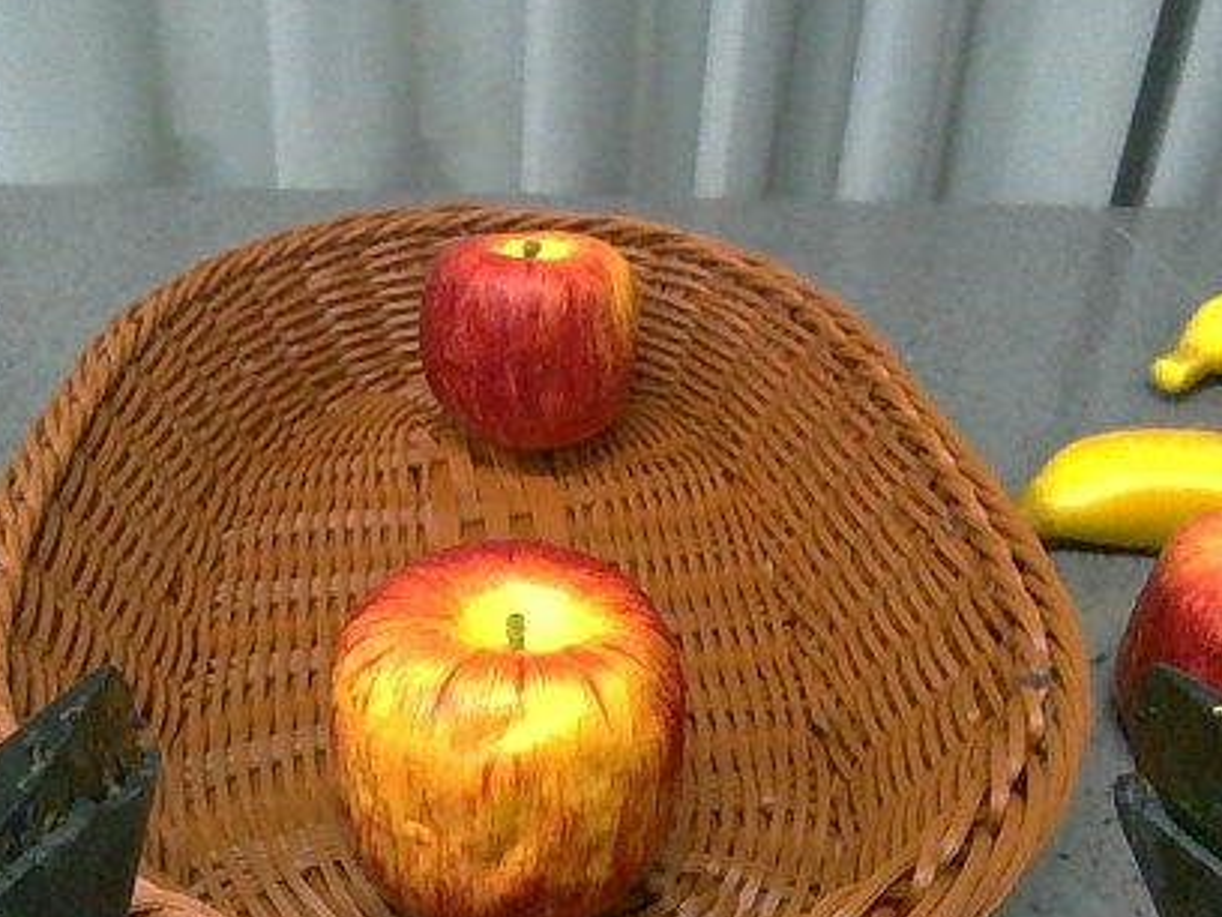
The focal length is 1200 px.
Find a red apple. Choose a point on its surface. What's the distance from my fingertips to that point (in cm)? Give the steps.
Where the fingertips would meet: pixel (609, 686), depth ≈ 10.2 cm
Red apple: pixel (528, 313), depth ≈ 35.7 cm
Forward = object depth − fingertip depth = 35.7 − 10.2 = 25.5 cm
Right of the fingertips ≈ -0.2 cm
Down from the fingertips ≈ -5.7 cm
Straight-line distance = √(forward² + right² + down²) = √(25.5² + (-0.2)² + (-5.7)²) = 26.1 cm
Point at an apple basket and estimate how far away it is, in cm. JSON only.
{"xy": [244, 454], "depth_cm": 39.2}
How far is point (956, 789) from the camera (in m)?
0.225
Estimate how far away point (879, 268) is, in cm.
59.9
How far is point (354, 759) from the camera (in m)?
0.222
